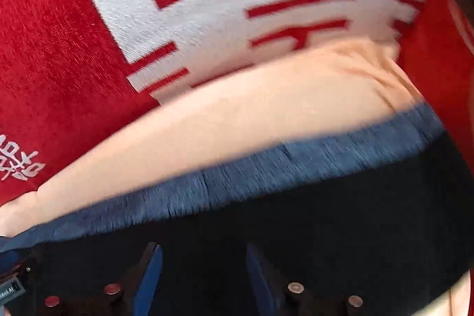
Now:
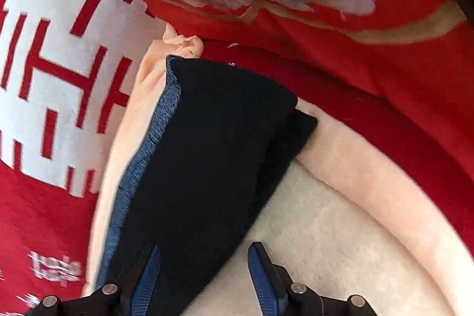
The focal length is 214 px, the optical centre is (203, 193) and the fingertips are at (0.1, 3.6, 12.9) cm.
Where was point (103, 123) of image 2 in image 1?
[265, 39]
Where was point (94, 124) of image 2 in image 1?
[260, 31]
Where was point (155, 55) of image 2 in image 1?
[365, 50]
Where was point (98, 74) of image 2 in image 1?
[328, 2]
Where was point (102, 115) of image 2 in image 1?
[277, 33]
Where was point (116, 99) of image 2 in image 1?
[301, 36]
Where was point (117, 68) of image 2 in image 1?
[336, 18]
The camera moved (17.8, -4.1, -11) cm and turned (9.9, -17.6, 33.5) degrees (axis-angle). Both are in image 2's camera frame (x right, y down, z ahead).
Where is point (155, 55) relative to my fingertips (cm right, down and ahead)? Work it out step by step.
In image 1: (365, 50)
Lens distortion: too large to triangulate
Depth ≈ 24.4 cm
Right of the camera ≈ -6.5 cm
Down from the camera ≈ -18.9 cm
From the fingertips = (right, down, depth) − fingertips = (-6.5, -18.9, 24.4) − (0.1, 3.6, 12.9) = (-6.6, -22.5, 11.5) cm
If I closed now, would that point be between the fingertips? no
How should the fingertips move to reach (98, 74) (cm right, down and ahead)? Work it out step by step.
In image 1: (328, 2)
Lens distortion: too large to triangulate
Depth ≈ 23.4 cm
Right of the camera ≈ -14.3 cm
Down from the camera ≈ -16.4 cm
From the fingertips = (right, down, depth) − fingertips = (-14.3, -16.4, 23.4) − (0.1, 3.6, 12.9) = (-14.4, -20.0, 10.5) cm
If I closed now, would that point be between the fingertips? no
